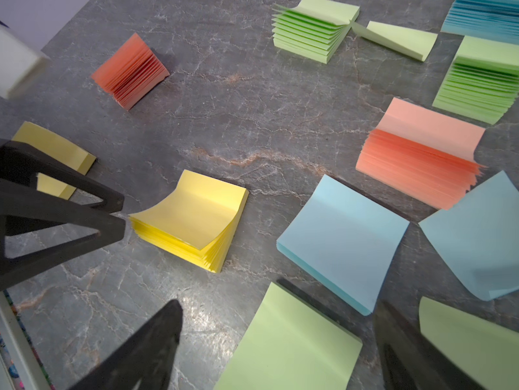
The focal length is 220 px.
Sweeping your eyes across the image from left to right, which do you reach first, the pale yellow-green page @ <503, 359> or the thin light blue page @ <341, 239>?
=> the thin light blue page
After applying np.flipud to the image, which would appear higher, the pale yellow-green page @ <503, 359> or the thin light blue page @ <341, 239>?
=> the pale yellow-green page
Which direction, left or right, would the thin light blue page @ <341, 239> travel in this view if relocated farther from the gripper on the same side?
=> right
